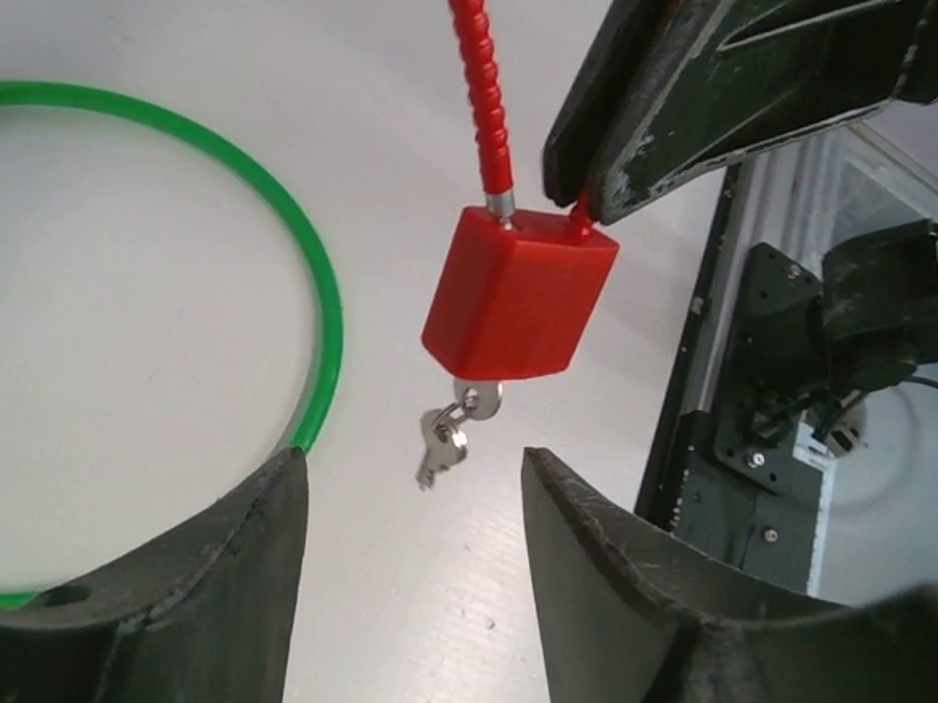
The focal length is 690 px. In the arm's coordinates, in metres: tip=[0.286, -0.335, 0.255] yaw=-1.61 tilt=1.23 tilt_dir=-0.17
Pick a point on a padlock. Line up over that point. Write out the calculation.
Padlock: pixel (530, 264)
Where the gripper would land: (263, 552)
Error right in the image ≈ 0.009 m
Error up in the image ≈ 0.029 m
Image right, in the arm's axes = (cos(yaw), sin(yaw)) = (cos(-1.61), sin(-1.61)) = (-0.039, -0.999)
Image up, in the arm's axes = (-sin(yaw), cos(yaw)) = (0.999, -0.039)
Move = error right × image right + error up × image up = 0.009 × (-0.039, -0.999) + 0.029 × (0.999, -0.039) = (0.029, -0.010) m
New position = tip + move = (0.286, -0.335) + (0.029, -0.010) = (0.315, -0.345) m
Distance to move = √(0.029² + (-0.010)²) = 0.031 m
Lined up before the move (within 0.02 m)? 0.031 ≥ 0.02, so no
